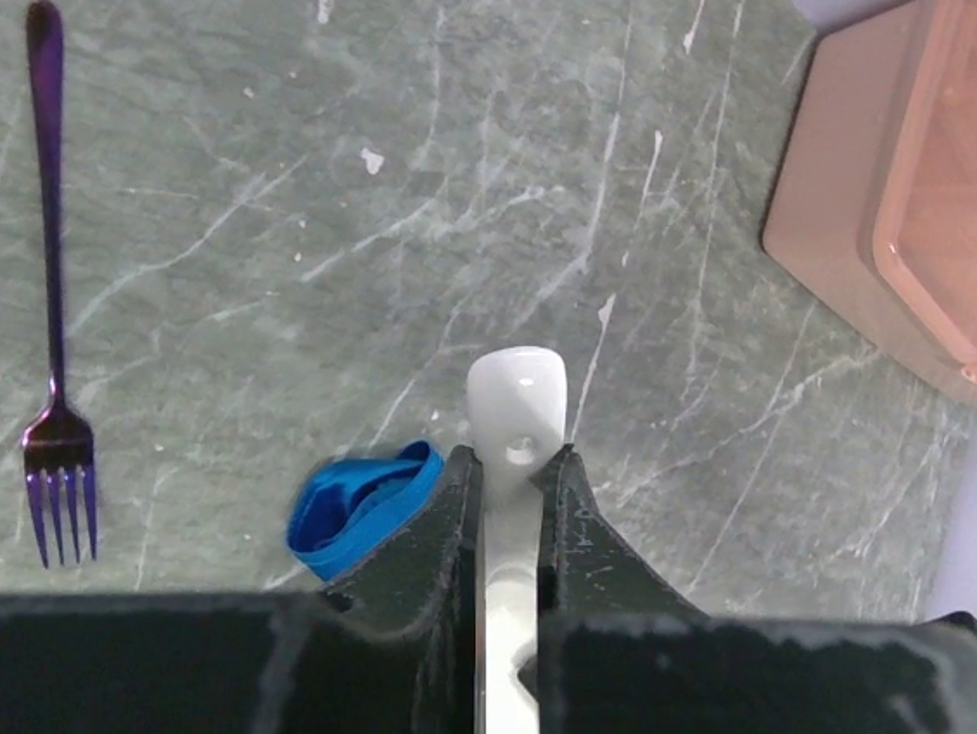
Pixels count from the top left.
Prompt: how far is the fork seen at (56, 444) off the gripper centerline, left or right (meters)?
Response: 0.196 m left

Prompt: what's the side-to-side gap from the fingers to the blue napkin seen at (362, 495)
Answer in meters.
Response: 0.092 m left

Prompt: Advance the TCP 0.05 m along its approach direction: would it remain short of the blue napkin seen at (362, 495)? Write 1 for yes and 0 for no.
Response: 1

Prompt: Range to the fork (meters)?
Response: 0.297 m

